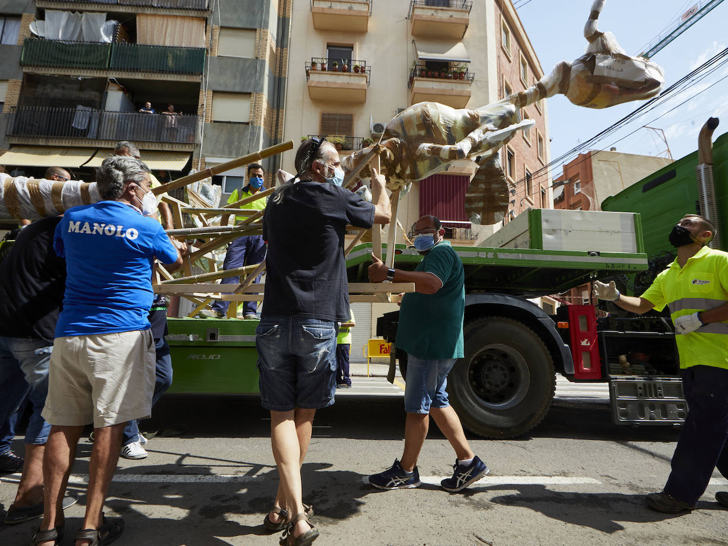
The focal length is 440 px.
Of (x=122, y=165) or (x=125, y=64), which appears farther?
(x=125, y=64)

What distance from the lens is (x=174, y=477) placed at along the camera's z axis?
305 centimetres

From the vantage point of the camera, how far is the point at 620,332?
4.63m

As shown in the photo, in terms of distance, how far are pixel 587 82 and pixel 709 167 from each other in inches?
86.3

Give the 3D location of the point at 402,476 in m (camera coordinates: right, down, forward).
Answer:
(0.25, 1.31, 2.84)

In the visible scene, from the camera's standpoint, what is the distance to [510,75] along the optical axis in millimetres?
21726

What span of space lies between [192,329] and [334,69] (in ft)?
55.1

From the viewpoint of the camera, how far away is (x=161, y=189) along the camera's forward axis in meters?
3.21

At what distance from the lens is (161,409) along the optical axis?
544 cm

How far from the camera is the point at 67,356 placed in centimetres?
207

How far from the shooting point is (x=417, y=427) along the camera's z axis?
9.21ft

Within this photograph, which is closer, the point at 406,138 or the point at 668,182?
the point at 406,138

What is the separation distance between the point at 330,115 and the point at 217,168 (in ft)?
53.5

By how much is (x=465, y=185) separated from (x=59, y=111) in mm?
16121

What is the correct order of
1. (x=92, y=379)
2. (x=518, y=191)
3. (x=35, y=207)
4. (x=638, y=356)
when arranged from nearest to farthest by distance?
(x=92, y=379) → (x=35, y=207) → (x=638, y=356) → (x=518, y=191)

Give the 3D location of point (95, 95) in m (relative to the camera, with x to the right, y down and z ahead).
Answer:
(-11.01, -7.31, 18.27)

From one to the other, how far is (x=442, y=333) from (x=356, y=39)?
1949cm

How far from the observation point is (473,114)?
3.60 metres

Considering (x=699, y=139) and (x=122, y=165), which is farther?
(x=699, y=139)

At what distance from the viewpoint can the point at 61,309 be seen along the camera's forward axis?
2699 mm

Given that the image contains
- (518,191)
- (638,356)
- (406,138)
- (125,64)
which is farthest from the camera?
(518,191)

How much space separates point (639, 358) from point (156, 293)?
189 inches

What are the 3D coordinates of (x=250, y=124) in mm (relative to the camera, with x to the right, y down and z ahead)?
(-4568, -5951, 17788)
